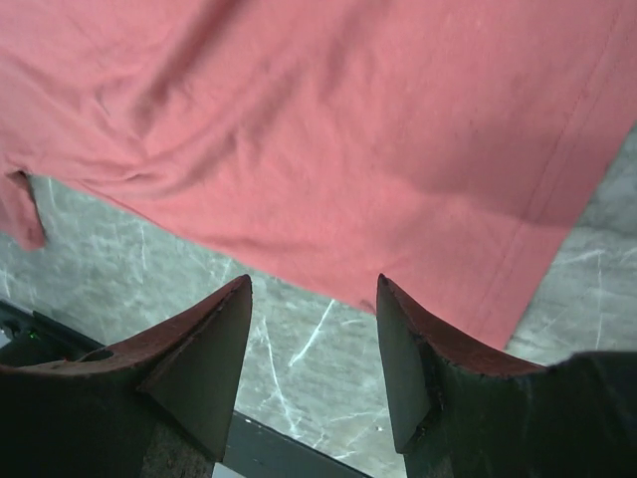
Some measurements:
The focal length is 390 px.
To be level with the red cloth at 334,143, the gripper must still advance 8.1 centimetres.
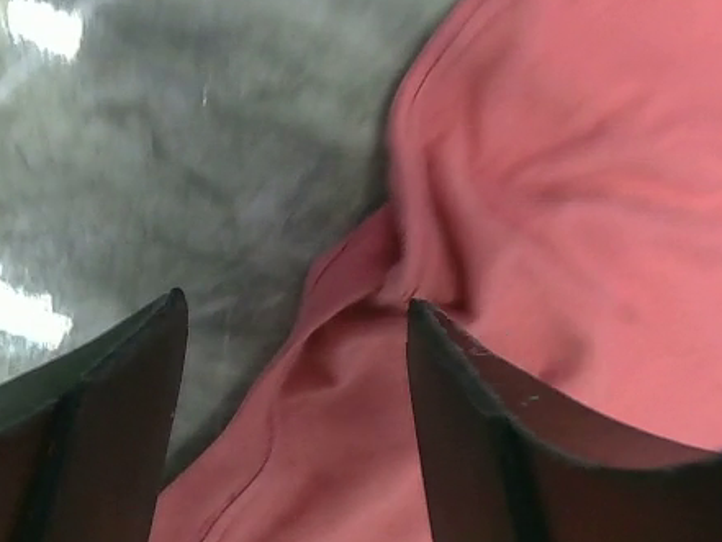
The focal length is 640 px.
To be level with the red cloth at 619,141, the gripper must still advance 7.7 centimetres.
